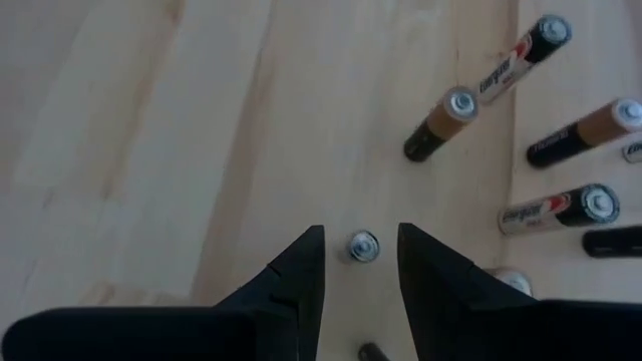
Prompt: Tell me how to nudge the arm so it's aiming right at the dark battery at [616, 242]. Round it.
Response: I'd say 12 centimetres right and 2 centimetres down.

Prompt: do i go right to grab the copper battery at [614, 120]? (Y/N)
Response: Y

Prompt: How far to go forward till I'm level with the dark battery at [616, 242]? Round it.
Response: 3 centimetres along the approach axis.

